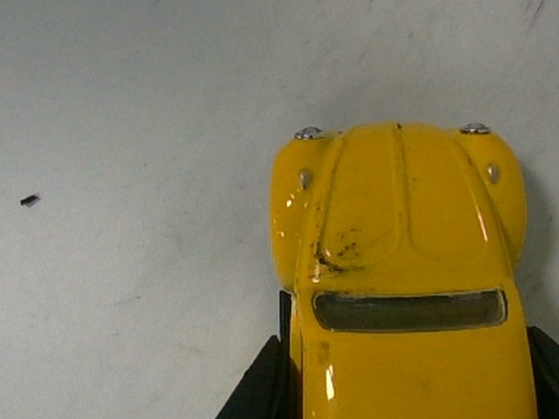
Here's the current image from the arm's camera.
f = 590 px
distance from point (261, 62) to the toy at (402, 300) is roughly 6.7 centimeters
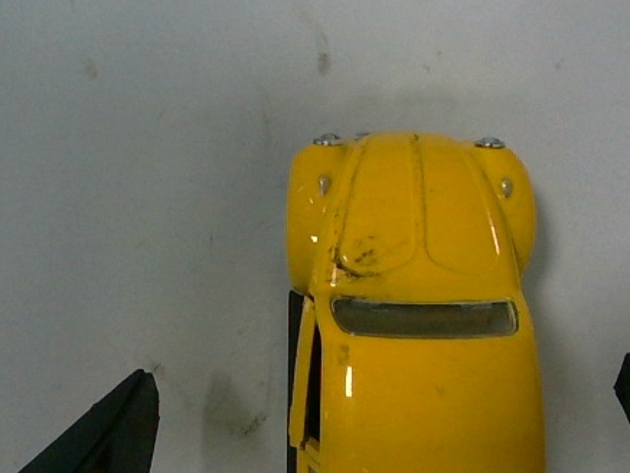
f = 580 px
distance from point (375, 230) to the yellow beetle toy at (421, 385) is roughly 2.7 centimeters
